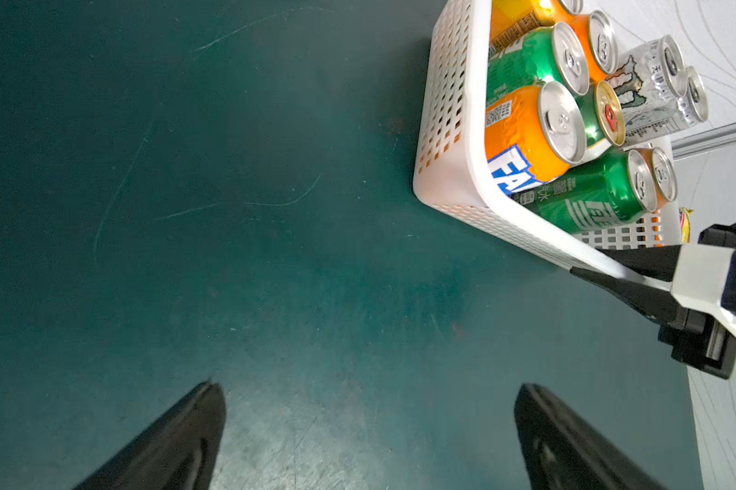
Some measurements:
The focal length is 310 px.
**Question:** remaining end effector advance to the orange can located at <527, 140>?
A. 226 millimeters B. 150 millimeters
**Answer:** B

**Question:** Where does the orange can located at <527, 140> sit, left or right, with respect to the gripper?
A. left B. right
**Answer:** B

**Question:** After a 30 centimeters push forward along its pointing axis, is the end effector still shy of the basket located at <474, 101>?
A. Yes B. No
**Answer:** B

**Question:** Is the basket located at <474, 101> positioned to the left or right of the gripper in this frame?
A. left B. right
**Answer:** B

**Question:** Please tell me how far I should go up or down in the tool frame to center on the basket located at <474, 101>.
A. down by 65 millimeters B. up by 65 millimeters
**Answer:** B

